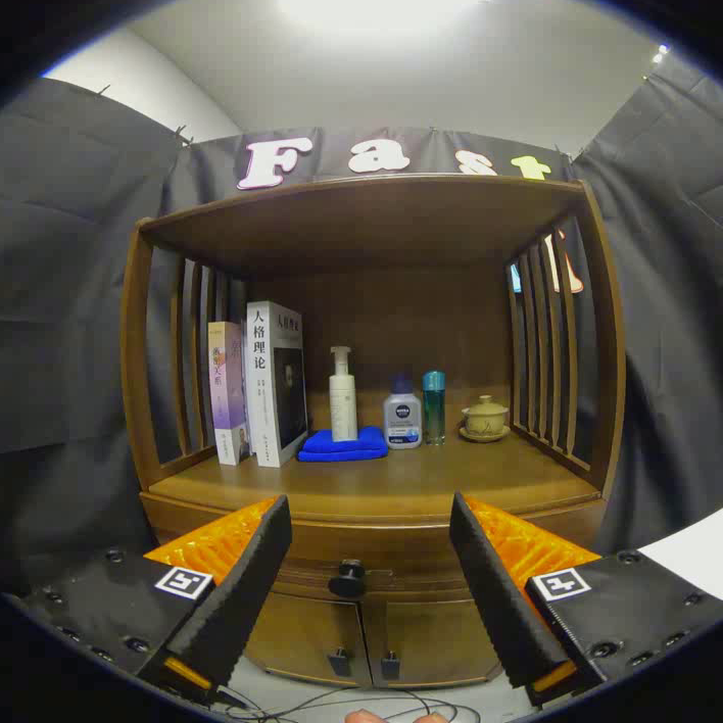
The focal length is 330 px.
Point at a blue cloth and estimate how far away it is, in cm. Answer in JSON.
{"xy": [324, 450], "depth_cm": 47.7}
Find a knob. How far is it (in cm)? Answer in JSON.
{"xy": [346, 583], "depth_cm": 25.6}
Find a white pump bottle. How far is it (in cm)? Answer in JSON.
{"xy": [342, 382], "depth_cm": 54.1}
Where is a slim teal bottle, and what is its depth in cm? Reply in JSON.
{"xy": [433, 382], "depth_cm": 53.2}
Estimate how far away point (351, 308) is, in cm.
64.6
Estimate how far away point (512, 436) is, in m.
0.561
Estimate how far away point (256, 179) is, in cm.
103.3
